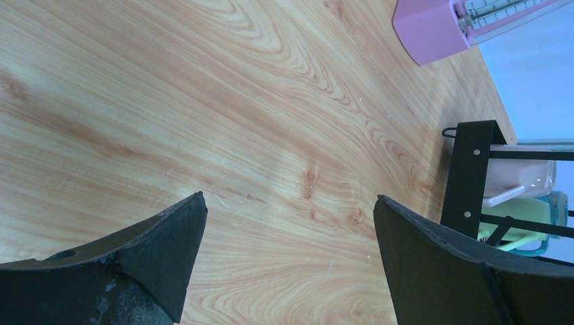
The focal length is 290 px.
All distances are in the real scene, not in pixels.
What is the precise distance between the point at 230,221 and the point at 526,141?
101.1 centimetres

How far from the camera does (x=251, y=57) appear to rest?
228 mm

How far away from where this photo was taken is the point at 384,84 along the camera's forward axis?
1.172ft

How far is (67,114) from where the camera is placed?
152 millimetres

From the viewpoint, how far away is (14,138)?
0.456 feet

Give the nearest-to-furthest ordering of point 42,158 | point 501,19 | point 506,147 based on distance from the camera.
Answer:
point 42,158
point 501,19
point 506,147

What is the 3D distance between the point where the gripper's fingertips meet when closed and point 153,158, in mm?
94

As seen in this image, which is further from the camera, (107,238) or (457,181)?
(457,181)

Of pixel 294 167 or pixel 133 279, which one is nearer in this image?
pixel 133 279

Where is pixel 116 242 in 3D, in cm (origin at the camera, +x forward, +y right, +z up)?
(8.3, -5.0, -2.2)

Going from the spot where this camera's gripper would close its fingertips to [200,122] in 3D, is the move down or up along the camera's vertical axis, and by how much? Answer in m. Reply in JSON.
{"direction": "up", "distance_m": 0.047}

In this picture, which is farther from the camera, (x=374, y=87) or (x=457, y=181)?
(x=457, y=181)

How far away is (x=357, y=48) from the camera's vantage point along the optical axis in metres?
0.32

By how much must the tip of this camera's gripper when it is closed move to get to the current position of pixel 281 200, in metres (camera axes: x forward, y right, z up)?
(0.104, -0.008, -0.013)

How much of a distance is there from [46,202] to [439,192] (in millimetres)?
499

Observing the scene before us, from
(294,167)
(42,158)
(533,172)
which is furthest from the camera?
(533,172)

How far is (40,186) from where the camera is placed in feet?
0.48

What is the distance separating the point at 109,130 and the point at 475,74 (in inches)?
25.77

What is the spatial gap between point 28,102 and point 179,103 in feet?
0.25

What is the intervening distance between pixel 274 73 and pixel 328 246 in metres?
0.18

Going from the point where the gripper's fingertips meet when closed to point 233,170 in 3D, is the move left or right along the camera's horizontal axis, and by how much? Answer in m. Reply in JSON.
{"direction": "left", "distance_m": 0.043}

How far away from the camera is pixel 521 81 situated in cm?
65.9

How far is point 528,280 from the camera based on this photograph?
53mm

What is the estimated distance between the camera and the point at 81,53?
15.5cm

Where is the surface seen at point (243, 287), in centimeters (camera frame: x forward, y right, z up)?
(23.0, -3.9, -9.6)

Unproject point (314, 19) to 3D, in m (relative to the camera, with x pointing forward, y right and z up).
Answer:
(0.272, 0.021, 0.136)

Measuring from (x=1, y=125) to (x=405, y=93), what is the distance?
1.295ft
